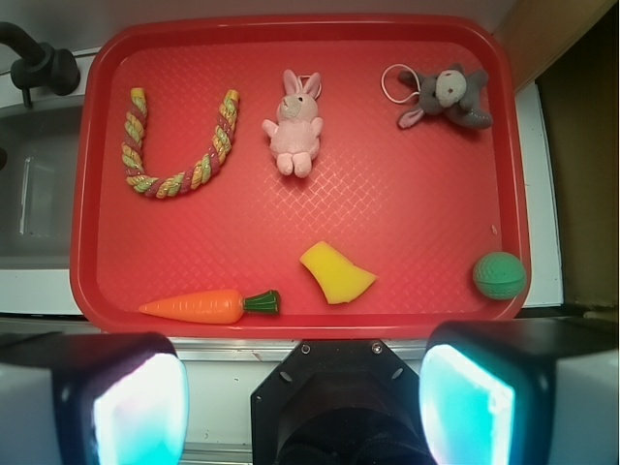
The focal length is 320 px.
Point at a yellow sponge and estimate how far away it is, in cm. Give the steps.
Position in the image: (335, 272)
Edges: (301, 256), (360, 295)
Size in the image = sqrt((360 - 301)^2 + (295 - 256)^2) = 71 px
Actual size ≈ 5.7 cm
Distance = focal length * actual size / size in the image = 320 * 5.7 / 71 = 25.7 cm
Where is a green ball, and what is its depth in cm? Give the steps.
Position in the image: (499, 274)
Edges: (473, 276), (526, 276)
Size in the image = 526 - 473 = 53 px
Actual size ≈ 4.1 cm
Distance = focal length * actual size / size in the image = 320 * 4.1 / 53 = 24.8 cm
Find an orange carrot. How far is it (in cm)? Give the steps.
Position in the image: (207, 306)
Edges: (140, 307), (278, 307)
Size in the image = 278 - 140 = 138 px
Actual size ≈ 11.9 cm
Distance = focal length * actual size / size in the image = 320 * 11.9 / 138 = 27.6 cm
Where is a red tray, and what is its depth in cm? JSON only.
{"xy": [291, 266], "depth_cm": 27.8}
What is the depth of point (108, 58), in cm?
29.8
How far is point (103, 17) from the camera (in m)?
0.28
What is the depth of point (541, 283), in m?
0.29
